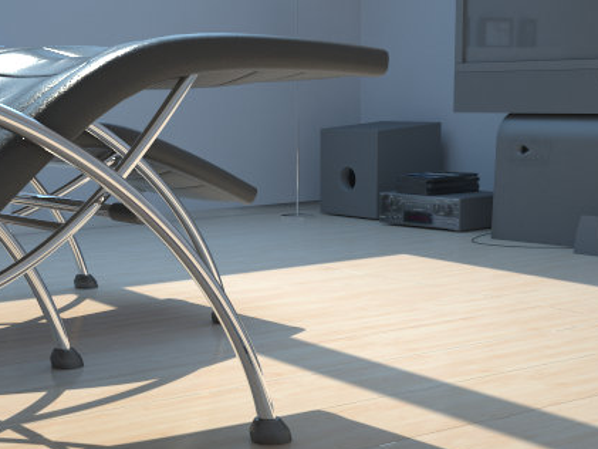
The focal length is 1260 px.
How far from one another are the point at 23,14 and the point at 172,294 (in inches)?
79.6

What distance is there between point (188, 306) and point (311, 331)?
0.52 meters

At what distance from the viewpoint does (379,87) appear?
6.43m

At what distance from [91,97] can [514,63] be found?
329 centimetres

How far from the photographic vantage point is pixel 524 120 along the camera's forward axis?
16.5 feet

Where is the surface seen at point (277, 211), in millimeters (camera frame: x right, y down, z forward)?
(-108, -65, 6265)

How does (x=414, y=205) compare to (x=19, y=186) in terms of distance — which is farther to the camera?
(x=414, y=205)

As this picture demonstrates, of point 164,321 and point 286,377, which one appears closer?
point 286,377

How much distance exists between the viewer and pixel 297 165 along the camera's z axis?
5974 millimetres

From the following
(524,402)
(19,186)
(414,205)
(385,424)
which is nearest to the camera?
(19,186)

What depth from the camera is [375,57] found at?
7.92ft

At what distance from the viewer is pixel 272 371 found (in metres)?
2.79

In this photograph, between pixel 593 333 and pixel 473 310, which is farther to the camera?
pixel 473 310

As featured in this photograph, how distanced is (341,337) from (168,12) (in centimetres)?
297

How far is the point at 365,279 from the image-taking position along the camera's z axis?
162 inches

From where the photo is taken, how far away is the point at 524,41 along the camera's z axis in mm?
5021

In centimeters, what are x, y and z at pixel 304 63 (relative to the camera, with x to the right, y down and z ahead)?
(1, -29, 229)

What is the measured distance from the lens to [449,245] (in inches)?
195

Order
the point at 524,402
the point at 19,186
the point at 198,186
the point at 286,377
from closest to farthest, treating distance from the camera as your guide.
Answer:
the point at 19,186 < the point at 524,402 < the point at 286,377 < the point at 198,186

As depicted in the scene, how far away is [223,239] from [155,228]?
313 centimetres

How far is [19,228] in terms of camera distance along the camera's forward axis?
17.6 ft

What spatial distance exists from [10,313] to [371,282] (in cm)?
118

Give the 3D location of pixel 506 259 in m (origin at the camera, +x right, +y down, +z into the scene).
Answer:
(0.73, 0.13, 4.55)
